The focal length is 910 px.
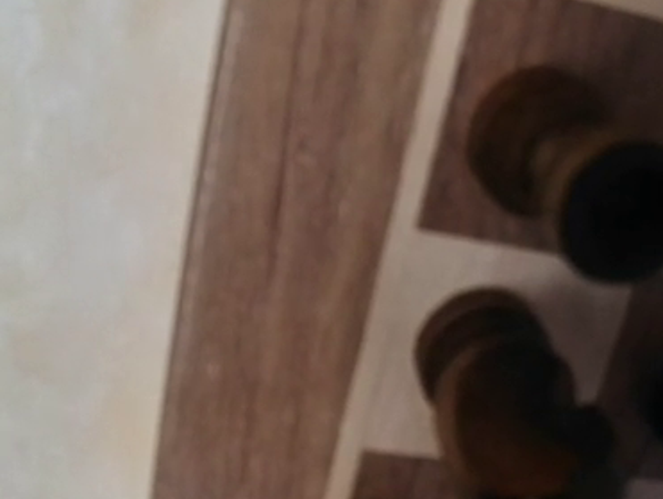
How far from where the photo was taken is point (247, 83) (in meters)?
0.101

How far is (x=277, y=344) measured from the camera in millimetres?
112

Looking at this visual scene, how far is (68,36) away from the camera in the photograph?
0.122 m

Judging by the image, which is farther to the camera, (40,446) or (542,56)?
(40,446)

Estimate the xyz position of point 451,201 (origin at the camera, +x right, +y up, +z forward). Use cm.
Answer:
(1.4, 0.6, 10.8)

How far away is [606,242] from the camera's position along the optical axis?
78mm

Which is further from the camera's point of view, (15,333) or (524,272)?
(15,333)

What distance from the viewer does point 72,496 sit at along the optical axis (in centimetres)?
14.7

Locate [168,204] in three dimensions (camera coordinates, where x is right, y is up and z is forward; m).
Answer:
(-0.024, 0.006, 0.131)

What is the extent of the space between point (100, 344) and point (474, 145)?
68mm

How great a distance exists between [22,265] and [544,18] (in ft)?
0.270

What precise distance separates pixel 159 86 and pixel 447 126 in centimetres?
4.4

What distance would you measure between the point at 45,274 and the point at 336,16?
62 millimetres

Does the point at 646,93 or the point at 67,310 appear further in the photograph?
the point at 67,310

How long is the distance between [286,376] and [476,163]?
0.036 metres

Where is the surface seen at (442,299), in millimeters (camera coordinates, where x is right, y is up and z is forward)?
(14, -6, 112)

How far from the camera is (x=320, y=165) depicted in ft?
0.345

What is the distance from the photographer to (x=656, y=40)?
0.102 metres

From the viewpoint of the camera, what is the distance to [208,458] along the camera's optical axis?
0.117 m

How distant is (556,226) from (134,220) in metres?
0.072

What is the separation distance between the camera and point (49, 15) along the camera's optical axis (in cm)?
12.1
